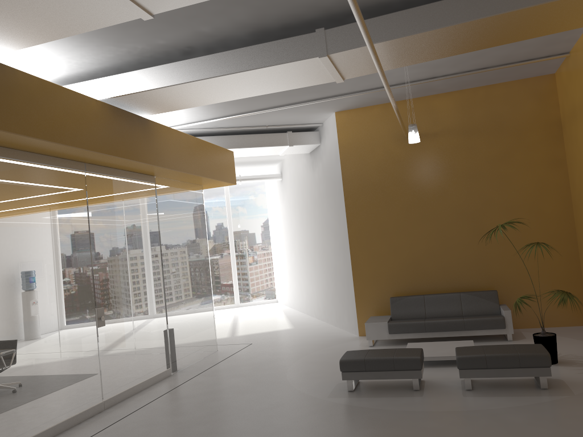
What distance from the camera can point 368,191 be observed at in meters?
9.96

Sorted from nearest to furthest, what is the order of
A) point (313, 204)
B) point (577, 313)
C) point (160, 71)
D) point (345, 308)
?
point (160, 71)
point (577, 313)
point (345, 308)
point (313, 204)

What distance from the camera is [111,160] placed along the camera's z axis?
6799 mm

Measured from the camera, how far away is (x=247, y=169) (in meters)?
16.3

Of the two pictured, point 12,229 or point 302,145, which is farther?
point 302,145

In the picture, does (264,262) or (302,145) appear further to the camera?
(264,262)

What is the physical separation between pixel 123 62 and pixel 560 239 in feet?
25.4

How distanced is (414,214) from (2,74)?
7137 millimetres

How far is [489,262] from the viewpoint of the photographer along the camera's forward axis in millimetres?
9280

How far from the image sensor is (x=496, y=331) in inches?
325

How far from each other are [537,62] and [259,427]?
7.17 metres

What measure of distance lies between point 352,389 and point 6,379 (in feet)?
12.8

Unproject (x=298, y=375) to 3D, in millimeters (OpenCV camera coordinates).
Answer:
(96, 2300, 7404)

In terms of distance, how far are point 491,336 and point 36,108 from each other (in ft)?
25.3

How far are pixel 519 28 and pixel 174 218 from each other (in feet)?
19.8

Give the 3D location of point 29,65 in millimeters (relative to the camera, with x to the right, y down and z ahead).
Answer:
(-3320, -1943, 6393)

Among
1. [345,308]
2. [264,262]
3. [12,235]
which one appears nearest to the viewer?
[12,235]

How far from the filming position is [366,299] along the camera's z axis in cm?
991

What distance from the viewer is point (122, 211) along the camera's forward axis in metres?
7.47

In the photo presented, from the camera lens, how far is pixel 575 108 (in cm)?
801

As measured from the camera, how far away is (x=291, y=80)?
6530 millimetres

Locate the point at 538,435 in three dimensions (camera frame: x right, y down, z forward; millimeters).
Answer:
(2181, 1919, 4461)

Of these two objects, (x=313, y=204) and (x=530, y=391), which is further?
(x=313, y=204)
